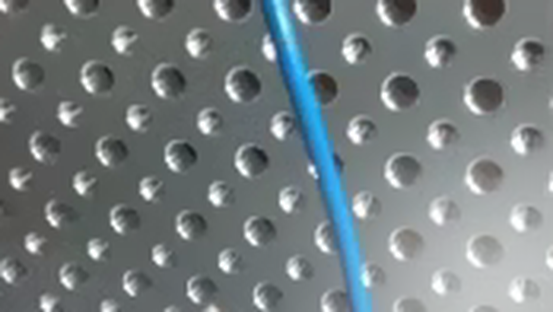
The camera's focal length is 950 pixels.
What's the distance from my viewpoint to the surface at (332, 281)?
~25.2 centimeters

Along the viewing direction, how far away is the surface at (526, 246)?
~22.9 centimeters

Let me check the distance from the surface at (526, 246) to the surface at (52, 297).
~14.5 centimeters

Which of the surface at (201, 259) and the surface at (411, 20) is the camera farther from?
the surface at (201, 259)

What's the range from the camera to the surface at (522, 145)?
~22.1 centimeters

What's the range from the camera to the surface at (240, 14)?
~23.6 centimeters

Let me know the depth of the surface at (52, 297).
~29.4 centimeters

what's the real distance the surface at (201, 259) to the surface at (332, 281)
~3.8 centimeters

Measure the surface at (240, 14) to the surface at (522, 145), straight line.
~7.4 centimeters

